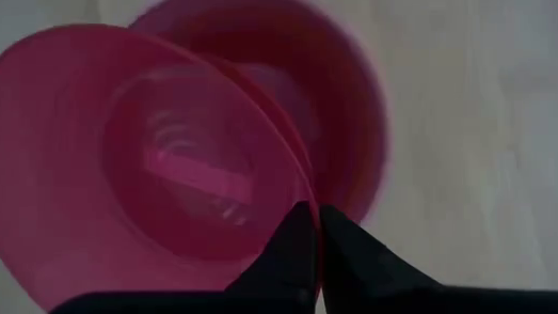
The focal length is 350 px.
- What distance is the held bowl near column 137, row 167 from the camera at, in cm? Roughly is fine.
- The z-distance from the camera to the held bowl near column 137, row 167 is 14 centimeters.
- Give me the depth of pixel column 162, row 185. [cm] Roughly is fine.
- Pixel column 162, row 185 appears at a camera distance of 14 centimeters.
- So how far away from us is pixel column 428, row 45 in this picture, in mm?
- Relative to the camera, pixel column 428, row 45 sits at a depth of 280 millimeters.
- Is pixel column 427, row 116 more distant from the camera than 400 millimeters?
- No.
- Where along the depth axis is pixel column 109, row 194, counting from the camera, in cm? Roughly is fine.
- Relative to the camera, pixel column 109, row 194 sits at a depth of 14 centimeters.
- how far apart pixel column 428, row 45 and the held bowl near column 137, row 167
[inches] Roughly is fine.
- Straight-line distance, pixel column 428, row 45 to the held bowl near column 137, row 167: 10 inches.
